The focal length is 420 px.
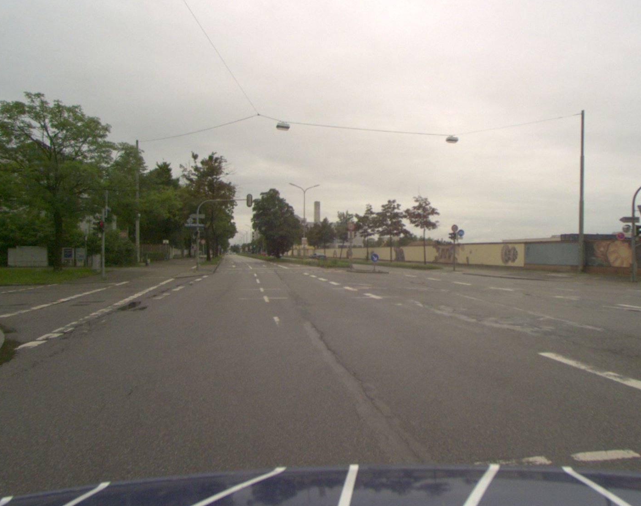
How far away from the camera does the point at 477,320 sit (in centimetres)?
902

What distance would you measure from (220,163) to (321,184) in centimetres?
1280

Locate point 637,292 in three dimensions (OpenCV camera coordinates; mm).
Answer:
(13605, 1665, 16655)

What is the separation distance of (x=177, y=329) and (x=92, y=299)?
7700 mm

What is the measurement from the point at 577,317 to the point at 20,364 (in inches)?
425

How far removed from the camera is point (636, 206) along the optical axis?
70.7 ft

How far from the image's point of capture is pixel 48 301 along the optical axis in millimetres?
14920

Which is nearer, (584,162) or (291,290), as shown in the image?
(291,290)

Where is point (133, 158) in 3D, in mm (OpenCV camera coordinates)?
(-11023, -5691, 26112)

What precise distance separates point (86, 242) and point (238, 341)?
112ft

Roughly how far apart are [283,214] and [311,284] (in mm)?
44256

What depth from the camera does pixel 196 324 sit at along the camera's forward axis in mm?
9766

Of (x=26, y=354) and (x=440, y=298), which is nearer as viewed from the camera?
(x=26, y=354)

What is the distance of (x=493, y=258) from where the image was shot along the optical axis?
38.0m

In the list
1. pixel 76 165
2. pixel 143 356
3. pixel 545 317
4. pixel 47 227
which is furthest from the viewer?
pixel 47 227

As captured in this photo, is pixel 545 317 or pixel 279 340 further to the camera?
pixel 545 317

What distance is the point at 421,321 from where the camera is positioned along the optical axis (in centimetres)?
911

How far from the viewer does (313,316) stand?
1054cm

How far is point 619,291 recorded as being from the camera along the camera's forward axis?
657 inches

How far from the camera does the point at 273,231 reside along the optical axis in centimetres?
6250

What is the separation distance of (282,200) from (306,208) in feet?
35.2

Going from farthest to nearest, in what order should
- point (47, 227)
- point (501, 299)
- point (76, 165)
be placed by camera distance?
point (47, 227), point (76, 165), point (501, 299)

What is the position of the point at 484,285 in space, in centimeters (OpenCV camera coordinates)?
(766, 150, 1863)
